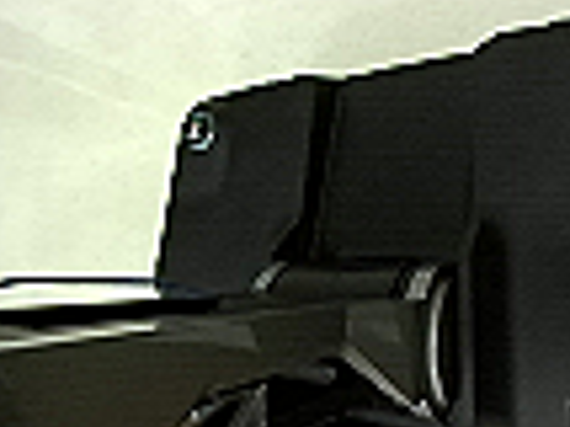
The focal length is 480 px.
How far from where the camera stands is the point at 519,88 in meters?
0.42

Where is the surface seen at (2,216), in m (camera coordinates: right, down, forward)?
(-0.804, 0.006, 1.499)

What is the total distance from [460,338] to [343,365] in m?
0.11

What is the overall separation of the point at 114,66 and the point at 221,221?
0.84m

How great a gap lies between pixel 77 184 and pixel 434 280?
3.795 ft

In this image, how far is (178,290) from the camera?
0.64m

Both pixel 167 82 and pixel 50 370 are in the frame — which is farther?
pixel 167 82

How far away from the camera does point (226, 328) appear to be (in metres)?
0.22

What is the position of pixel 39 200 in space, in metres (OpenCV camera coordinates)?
(-0.660, -0.038, 1.406)

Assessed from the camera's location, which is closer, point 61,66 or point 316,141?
point 316,141

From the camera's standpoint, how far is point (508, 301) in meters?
0.38

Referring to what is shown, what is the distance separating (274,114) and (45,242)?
1.00 m

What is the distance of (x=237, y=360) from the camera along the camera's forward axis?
8.58 inches

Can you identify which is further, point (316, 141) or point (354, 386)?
point (316, 141)

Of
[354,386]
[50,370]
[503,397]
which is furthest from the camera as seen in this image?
[503,397]

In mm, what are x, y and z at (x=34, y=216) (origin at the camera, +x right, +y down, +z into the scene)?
(-675, 6, 1410)

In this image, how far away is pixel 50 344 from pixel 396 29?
80.1 centimetres

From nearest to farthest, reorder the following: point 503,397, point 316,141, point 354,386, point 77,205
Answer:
point 354,386
point 503,397
point 316,141
point 77,205

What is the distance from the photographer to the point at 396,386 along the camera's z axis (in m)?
0.32

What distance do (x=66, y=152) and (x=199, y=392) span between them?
129.5cm

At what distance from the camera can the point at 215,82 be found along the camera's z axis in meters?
1.06

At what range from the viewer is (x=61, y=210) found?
4.393ft

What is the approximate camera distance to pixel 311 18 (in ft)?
3.05
